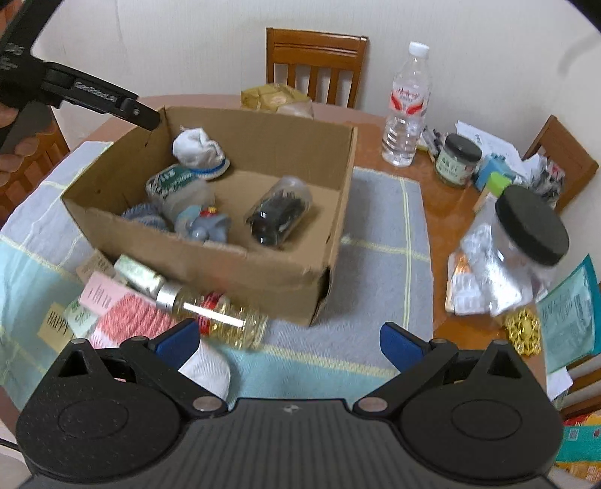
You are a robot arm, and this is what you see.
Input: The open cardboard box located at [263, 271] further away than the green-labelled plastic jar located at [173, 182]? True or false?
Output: False.
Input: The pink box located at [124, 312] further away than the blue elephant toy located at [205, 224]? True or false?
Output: False.
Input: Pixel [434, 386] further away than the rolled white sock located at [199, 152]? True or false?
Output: False.
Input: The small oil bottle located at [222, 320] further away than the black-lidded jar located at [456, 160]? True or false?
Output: False.
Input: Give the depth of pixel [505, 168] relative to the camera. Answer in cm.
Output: That's 36.3 centimetres.
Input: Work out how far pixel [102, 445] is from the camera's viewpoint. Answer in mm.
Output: Close to 35 millimetres.
